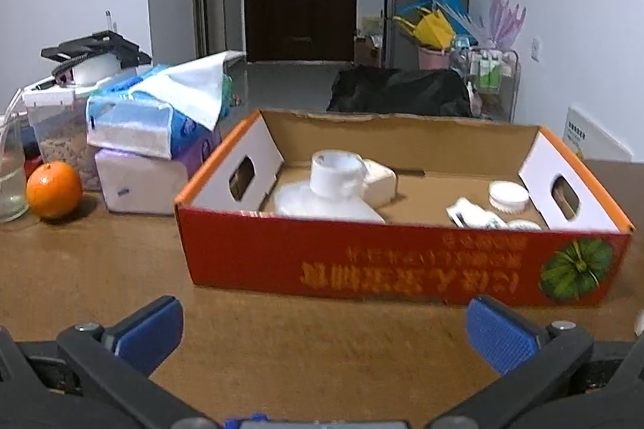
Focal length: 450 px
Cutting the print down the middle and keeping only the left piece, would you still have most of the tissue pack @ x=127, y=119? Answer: yes
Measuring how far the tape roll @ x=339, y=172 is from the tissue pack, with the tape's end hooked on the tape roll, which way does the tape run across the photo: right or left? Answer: left
